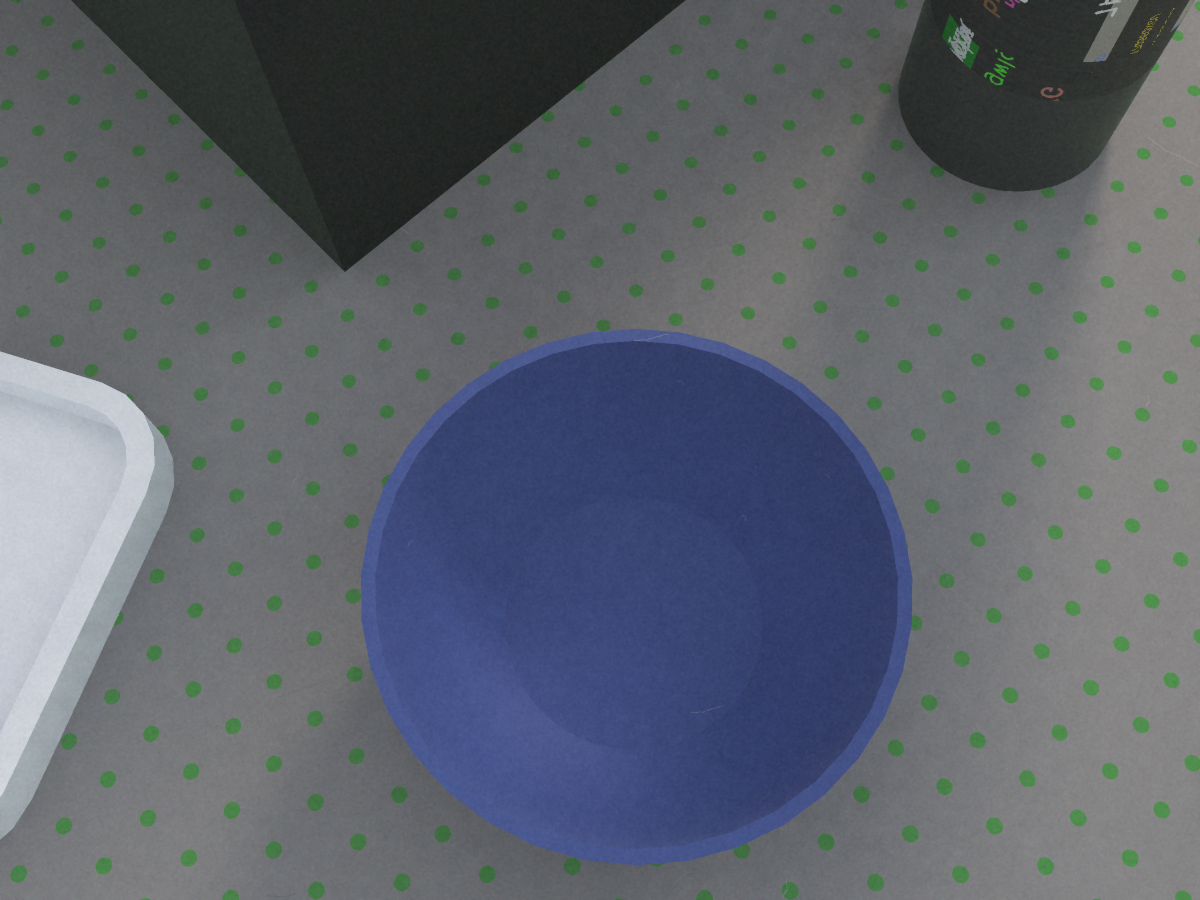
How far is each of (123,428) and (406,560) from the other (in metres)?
0.08

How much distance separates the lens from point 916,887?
0.28m

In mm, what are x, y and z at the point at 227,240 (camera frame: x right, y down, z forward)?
(-101, -57, 346)

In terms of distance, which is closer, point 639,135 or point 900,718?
point 900,718

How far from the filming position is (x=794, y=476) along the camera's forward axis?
0.29 m

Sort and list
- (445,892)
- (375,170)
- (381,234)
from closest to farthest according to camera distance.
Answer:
(445,892)
(375,170)
(381,234)

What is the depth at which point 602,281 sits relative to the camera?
0.34 metres

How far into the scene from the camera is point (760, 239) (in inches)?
13.52

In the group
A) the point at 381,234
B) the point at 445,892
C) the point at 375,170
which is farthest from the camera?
the point at 381,234

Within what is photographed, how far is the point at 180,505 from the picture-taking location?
12.53 inches

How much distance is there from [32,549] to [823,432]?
0.19 metres

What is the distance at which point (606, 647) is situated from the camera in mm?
300

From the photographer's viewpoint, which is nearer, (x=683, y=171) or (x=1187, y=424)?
(x=1187, y=424)

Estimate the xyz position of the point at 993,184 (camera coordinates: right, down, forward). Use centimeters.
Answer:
(10.6, -7.2, 34.6)

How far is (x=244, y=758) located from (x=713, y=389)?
138 millimetres

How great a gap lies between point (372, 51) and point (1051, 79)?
15.9 centimetres

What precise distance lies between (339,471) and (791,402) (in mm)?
115

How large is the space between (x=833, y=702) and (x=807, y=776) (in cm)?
2.2

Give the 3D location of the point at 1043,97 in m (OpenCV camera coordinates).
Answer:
(0.107, -0.085, 0.310)

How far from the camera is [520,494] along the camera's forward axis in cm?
30.5

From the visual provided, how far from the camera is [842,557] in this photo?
0.941 feet

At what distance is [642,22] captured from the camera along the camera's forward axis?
363mm

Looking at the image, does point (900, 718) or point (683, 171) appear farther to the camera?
point (683, 171)
